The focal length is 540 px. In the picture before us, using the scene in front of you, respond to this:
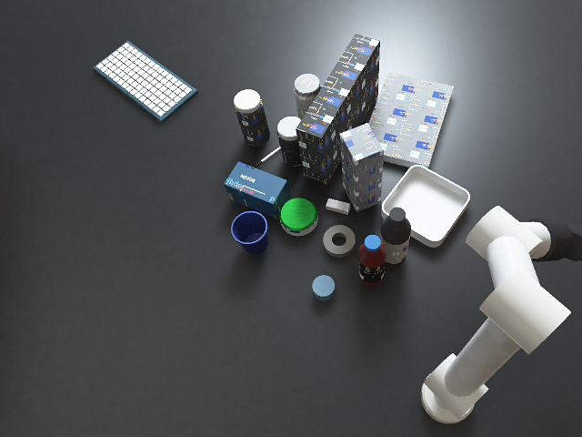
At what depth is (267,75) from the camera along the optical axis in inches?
56.72

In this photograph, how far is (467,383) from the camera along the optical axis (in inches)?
32.43

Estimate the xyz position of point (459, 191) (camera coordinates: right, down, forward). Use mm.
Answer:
(378, -60, 1191)

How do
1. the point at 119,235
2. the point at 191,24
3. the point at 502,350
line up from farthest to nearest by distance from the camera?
1. the point at 191,24
2. the point at 119,235
3. the point at 502,350

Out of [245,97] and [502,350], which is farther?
[245,97]

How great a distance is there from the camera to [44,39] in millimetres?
1607

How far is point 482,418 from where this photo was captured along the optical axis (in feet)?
3.24

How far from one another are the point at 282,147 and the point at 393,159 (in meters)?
0.26

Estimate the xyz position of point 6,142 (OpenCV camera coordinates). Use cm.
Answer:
(-75.0, -20.1, 143.8)

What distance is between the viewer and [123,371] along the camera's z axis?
1113 millimetres

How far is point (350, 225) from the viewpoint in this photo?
3.952ft

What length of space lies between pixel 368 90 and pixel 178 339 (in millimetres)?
712

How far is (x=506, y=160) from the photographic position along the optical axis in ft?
4.05

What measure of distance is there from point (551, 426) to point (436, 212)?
47.6 centimetres

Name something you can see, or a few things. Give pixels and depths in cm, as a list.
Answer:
- block (337, 206): 121.2 cm
- box (362, 167): 106.1 cm
- bottle (396, 237): 102.8 cm

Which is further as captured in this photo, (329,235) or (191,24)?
(191,24)

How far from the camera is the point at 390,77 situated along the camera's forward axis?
4.439ft

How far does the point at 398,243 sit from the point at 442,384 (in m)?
0.28
